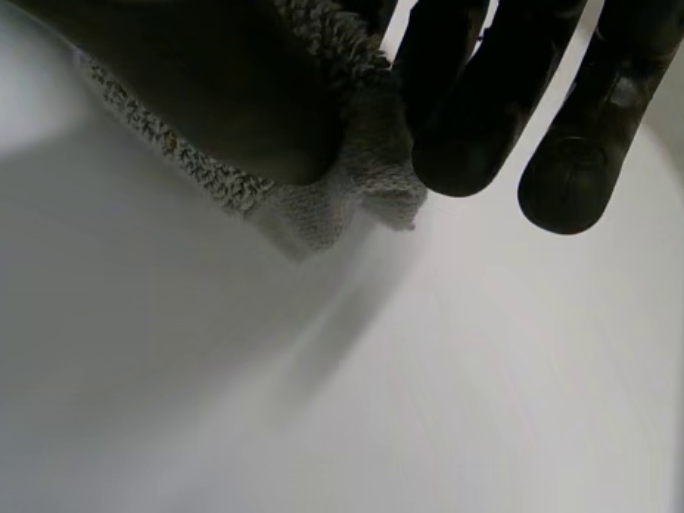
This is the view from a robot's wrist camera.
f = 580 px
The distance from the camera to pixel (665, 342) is 16.7 in.
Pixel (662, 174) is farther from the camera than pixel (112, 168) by 16.4 in.
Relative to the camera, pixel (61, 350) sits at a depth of 6.1 in.
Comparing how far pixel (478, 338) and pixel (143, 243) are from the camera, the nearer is pixel (143, 243).
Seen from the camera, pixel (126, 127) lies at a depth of 7.1 in.
